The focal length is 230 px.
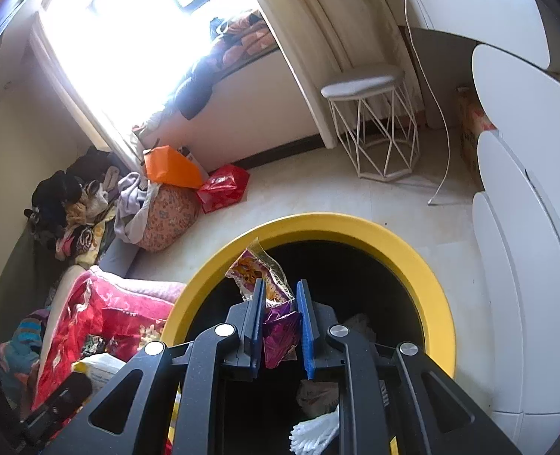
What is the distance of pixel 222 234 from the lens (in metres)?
1.254

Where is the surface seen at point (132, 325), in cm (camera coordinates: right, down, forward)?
(-22.8, 15.0, 27.5)

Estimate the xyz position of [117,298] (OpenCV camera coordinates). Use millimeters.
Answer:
(-320, 139, 353)

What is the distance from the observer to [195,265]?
119.5 centimetres

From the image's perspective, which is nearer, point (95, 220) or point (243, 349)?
point (243, 349)

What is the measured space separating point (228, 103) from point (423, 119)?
110.6cm

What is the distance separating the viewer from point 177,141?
58.42 inches

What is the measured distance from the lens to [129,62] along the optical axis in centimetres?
127.9

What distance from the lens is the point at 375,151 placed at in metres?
1.024

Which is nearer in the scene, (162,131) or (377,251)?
(377,251)

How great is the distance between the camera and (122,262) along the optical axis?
144.5 cm

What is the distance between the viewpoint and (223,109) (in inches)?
48.57

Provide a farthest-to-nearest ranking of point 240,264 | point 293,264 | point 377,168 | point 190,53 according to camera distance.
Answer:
point 190,53 > point 377,168 > point 293,264 > point 240,264

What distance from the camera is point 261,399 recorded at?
25.4 centimetres

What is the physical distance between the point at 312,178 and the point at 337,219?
1006 mm

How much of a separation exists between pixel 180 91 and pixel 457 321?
169.1cm

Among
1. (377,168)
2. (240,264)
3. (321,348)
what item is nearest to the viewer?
(321,348)

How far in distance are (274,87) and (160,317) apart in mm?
1196

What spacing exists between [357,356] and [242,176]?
58.77 inches

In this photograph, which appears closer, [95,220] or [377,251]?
[377,251]

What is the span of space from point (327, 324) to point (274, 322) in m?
0.025

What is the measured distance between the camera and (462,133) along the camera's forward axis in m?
0.656

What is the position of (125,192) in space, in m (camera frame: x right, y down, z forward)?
(-1.021, -0.232, 1.255)
